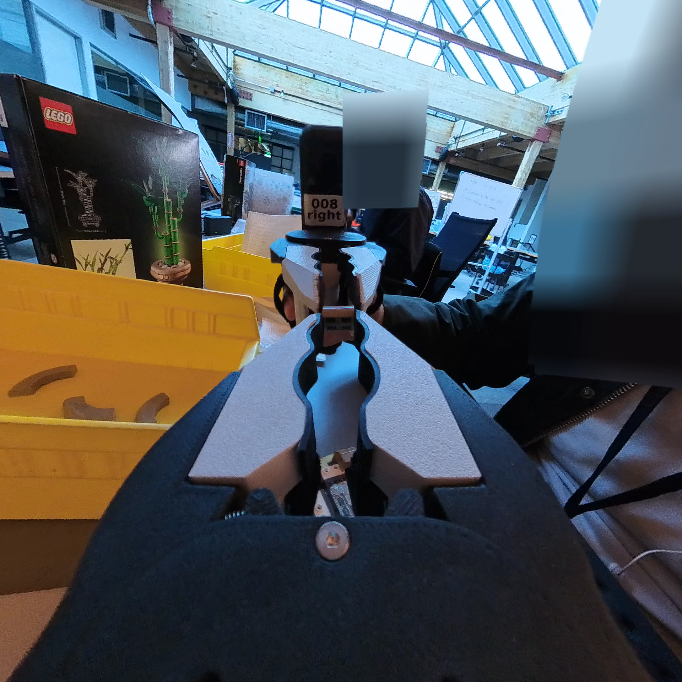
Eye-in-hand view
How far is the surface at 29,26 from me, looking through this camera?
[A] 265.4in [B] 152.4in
B
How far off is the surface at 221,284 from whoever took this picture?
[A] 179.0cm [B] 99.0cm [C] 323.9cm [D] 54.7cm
D
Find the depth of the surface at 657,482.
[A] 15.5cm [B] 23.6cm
B
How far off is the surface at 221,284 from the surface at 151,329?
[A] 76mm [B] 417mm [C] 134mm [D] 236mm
D
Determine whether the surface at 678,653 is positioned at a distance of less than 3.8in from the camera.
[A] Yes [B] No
B
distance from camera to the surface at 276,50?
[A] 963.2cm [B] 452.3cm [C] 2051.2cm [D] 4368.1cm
B
